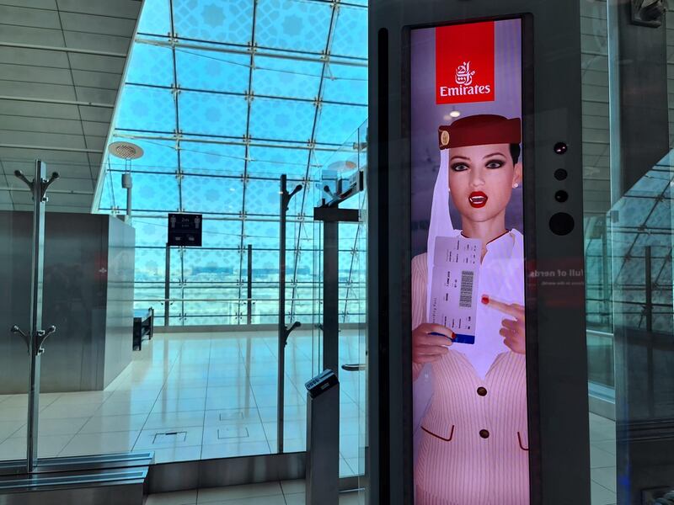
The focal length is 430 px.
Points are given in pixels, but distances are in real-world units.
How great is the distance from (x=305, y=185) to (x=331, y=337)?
1.30 metres

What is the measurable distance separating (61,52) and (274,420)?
347 inches

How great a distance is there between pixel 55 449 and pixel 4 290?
1.85 meters

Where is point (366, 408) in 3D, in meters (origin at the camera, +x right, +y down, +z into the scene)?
(0.07, 0.35, 0.98)

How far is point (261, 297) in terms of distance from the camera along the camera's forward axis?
256 inches

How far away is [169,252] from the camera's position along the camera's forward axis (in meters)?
5.23

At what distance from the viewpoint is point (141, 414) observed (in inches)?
153

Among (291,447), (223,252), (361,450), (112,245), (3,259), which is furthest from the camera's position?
(223,252)

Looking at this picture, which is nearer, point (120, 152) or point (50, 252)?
point (50, 252)

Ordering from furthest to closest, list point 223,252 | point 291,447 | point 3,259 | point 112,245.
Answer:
point 223,252 → point 112,245 → point 3,259 → point 291,447

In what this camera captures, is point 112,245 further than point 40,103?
No

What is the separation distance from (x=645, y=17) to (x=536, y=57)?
0.19 metres

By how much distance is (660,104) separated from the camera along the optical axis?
792 mm

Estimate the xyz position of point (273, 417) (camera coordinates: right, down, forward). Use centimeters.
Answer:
(-57, 147, 387)

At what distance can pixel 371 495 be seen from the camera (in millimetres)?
914

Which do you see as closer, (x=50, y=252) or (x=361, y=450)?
(x=361, y=450)

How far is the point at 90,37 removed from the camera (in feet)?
28.1

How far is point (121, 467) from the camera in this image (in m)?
2.76

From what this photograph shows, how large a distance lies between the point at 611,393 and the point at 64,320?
5057 mm

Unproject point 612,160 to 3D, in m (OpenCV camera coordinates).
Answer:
(0.51, -0.17, 0.81)

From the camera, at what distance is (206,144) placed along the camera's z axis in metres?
11.7

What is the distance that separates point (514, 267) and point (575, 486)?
45cm

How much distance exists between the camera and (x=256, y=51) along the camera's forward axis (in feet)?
35.0
